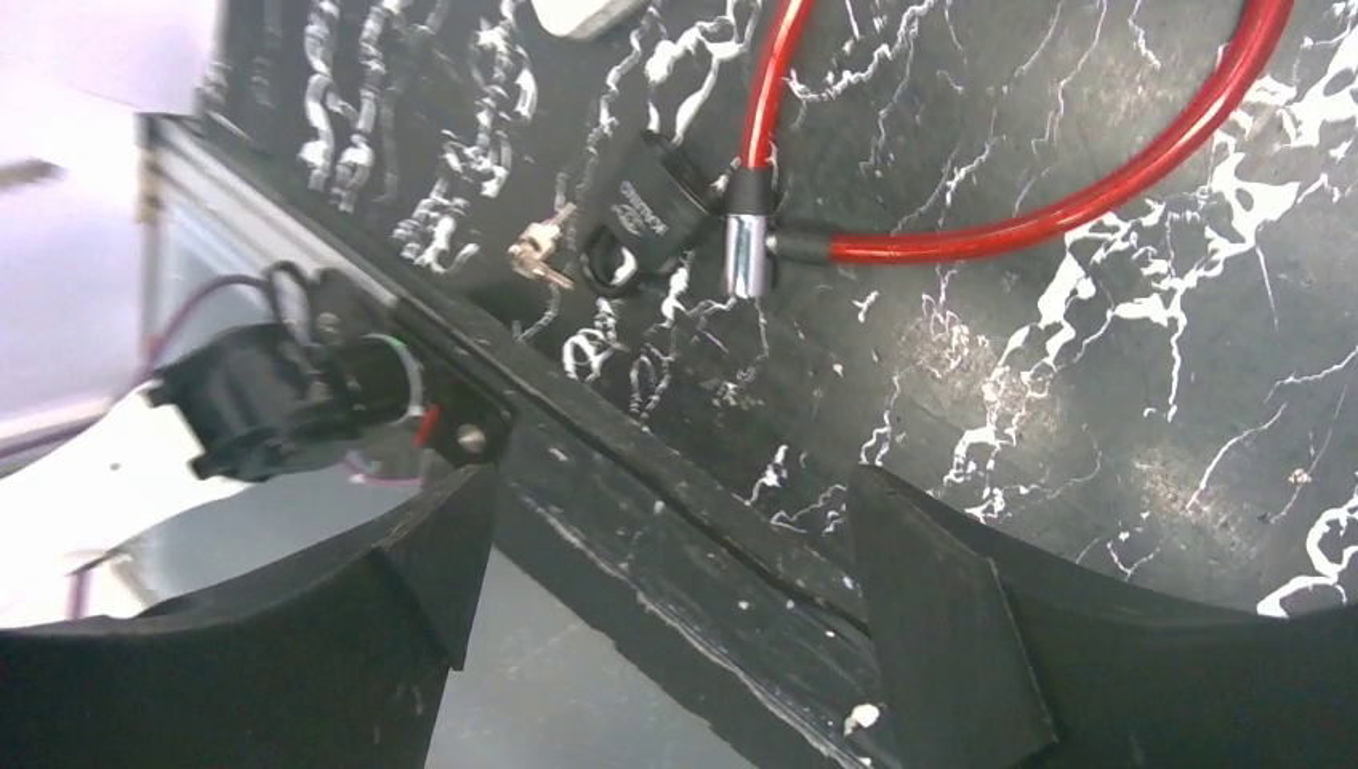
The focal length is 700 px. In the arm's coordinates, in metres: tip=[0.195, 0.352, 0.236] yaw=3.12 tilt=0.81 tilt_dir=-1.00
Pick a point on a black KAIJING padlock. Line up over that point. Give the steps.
Black KAIJING padlock: pixel (657, 199)
Spot straight below the gripper: (887, 336)
Gap right in the image ≈ -0.106 m
Gap up in the image ≈ 0.065 m
Image right, in the arm's axes = (cos(yaw), sin(yaw)) = (cos(3.12), sin(3.12)) = (-1.000, 0.022)
Image up, in the arm's axes = (-sin(yaw), cos(yaw)) = (-0.022, -1.000)
Move = gap right × image right + gap up × image up = -0.106 × (-1.000, 0.022) + 0.065 × (-0.022, -1.000) = (0.105, -0.067) m
New position = tip + move = (0.195, 0.352) + (0.105, -0.067) = (0.300, 0.285) m
Length of the move = √(0.105² + (-0.067)²) = 0.125 m
Lined up before the move (within 0.02 m)? 0.125 ≥ 0.02, so no
